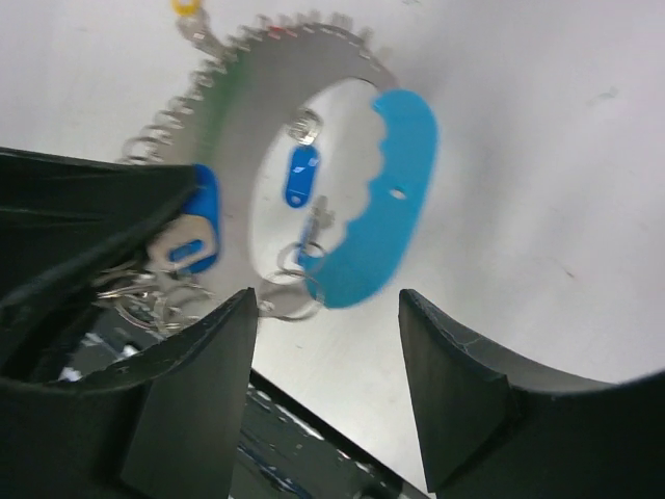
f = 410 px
Would the blue tag at (306, 158) need a longer hook than the light-blue oblong handle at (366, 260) to pull it in to the camera? Format: JSON -> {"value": "yes"}
If the items were listed from top to bottom as they appear in the image, would the blue tag at (306, 158) come after the light-blue oblong handle? Format: JSON -> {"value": "no"}
